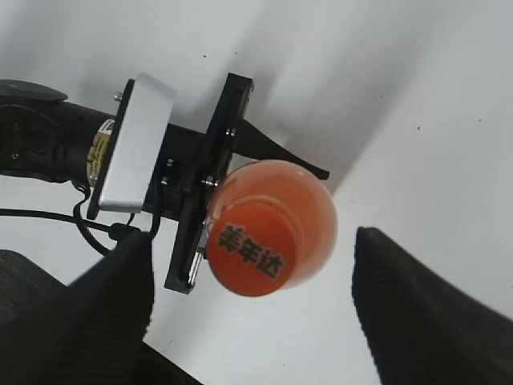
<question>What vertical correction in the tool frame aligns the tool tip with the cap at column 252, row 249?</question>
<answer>Up 4 mm.</answer>
